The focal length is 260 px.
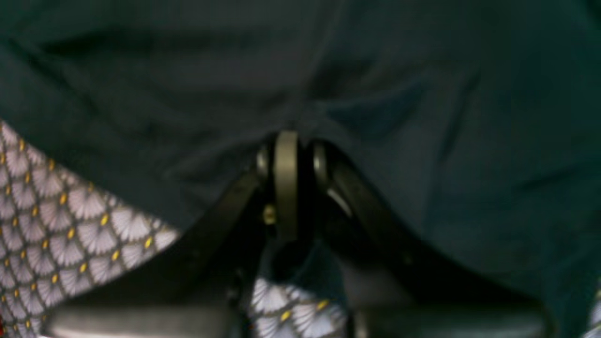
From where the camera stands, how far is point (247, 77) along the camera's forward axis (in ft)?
0.604

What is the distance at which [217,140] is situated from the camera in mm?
188

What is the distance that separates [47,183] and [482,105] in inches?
12.85

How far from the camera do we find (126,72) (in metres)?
0.193

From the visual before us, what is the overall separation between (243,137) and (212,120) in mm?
26

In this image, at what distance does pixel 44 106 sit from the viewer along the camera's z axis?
200 mm

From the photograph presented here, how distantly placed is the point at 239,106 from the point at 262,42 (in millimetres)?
47

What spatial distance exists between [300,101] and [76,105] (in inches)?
6.85

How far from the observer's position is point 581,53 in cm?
15.9

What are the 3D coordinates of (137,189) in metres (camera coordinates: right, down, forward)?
(-0.124, 0.016, 0.194)

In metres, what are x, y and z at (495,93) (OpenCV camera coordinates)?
(0.125, -0.049, 0.165)

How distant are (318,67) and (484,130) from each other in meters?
0.117

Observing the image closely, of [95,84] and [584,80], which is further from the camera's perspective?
[95,84]

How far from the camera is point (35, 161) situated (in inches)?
7.99

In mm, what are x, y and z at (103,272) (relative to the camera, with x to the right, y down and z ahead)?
(-153, 80, 197)

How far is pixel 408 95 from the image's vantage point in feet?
0.560

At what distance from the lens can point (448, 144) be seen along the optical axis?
0.555 feet

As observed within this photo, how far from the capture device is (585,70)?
15.9cm

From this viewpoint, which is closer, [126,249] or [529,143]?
[529,143]

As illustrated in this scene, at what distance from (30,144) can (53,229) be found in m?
0.071
